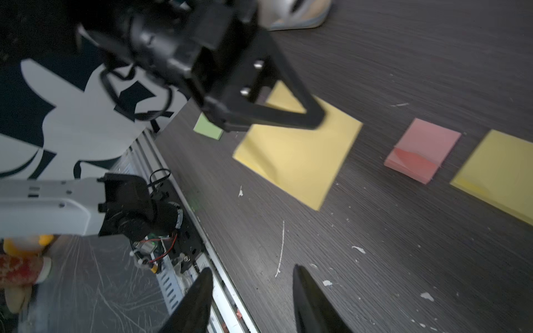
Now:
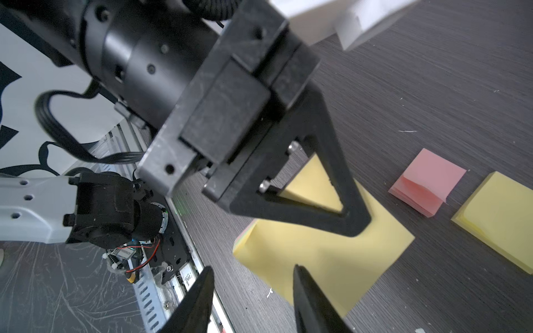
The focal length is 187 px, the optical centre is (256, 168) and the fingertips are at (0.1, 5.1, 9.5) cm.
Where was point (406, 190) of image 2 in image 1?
[401, 160]
